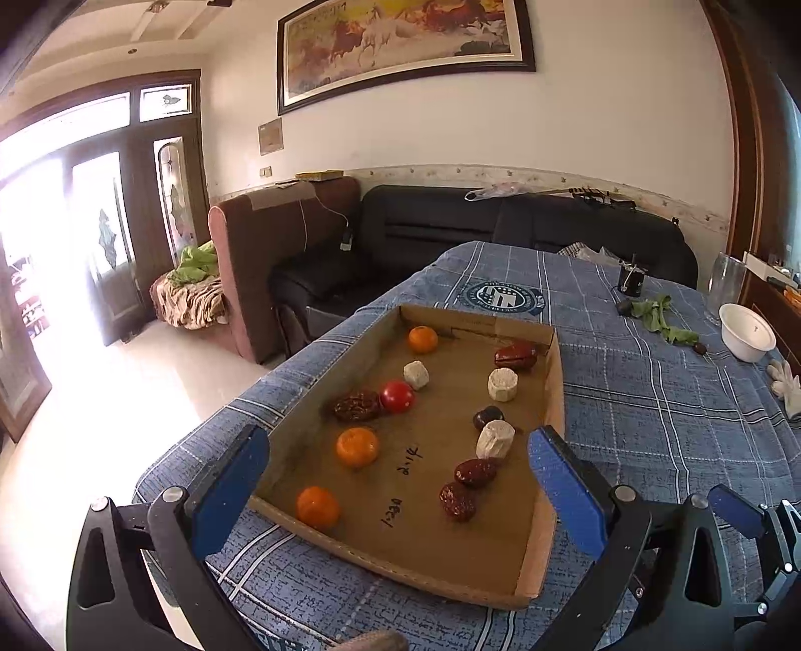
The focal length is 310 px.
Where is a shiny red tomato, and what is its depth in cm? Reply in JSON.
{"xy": [397, 396], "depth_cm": 26.6}
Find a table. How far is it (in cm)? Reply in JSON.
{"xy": [651, 416], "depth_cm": 24.2}
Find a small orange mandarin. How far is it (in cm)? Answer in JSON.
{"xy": [317, 507], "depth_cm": 17.3}
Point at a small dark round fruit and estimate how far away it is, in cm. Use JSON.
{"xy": [488, 416], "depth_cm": 24.4}
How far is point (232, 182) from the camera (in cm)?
244.9
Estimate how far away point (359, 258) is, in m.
1.629
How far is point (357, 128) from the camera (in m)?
1.677
